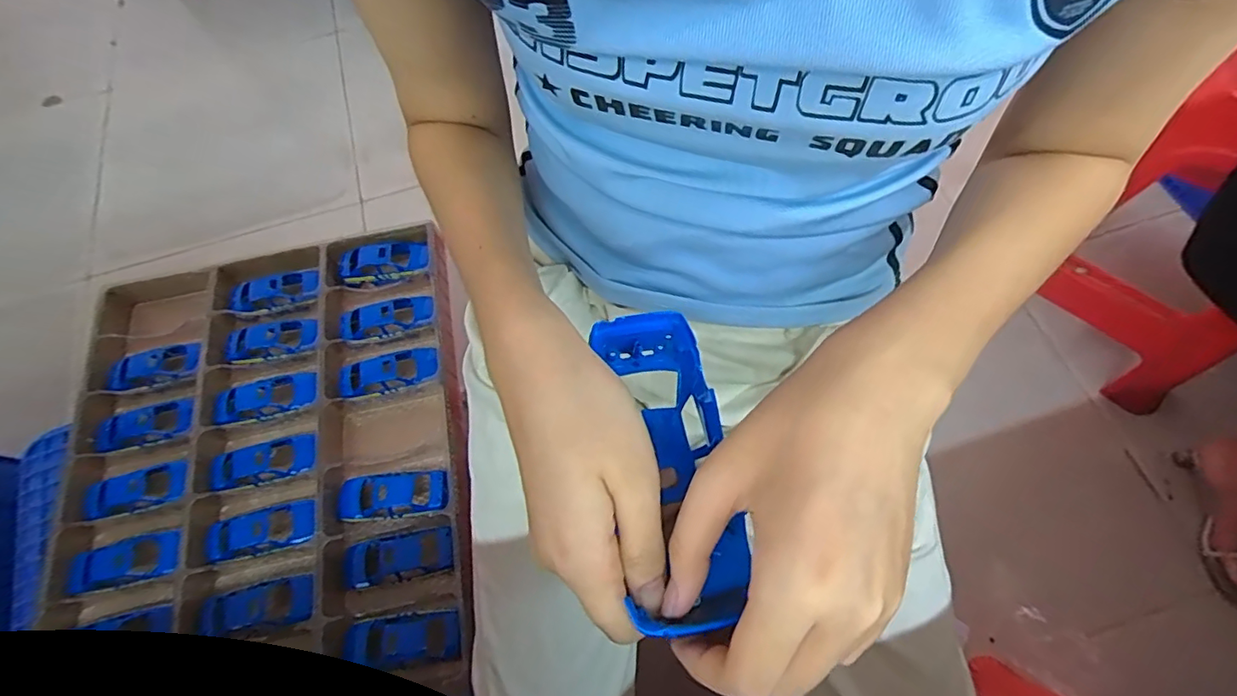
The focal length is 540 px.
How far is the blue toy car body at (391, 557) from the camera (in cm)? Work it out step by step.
Edge pixels: (342, 569), (453, 546)
Actual size ≈ 12.6 cm
Size in the image = √((453 − 342)² + (569 − 546)²) = 113 px
Distance = focal length × actual size ÷ size in the image = 540 × 12.6 ÷ 113 = 60.2 cm
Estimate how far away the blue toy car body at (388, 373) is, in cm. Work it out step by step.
Edge pixels: (338, 384), (438, 361)
Actual size ≈ 13.2 cm
Size in the image = √((438 − 338)² + (384 − 361)²) = 103 px
Distance = focal length × actual size ÷ size in the image = 540 × 13.2 ÷ 103 = 69.2 cm
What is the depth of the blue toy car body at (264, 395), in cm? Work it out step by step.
Edge pixels: (213, 409), (317, 387)
Actual size ≈ 13.5 cm
Size in the image = √((317 − 213)² + (409 − 387)²) = 106 px
Distance = focal length × actual size ÷ size in the image = 540 × 13.5 ÷ 106 = 68.8 cm
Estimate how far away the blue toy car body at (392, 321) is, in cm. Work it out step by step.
Edge pixels: (339, 328), (434, 309)
Actual size ≈ 12.9 cm
Size in the image = √((434 − 339)² + (328 − 309)²) = 97 px
Distance = focal length × actual size ÷ size in the image = 540 × 12.9 ÷ 97 = 71.8 cm
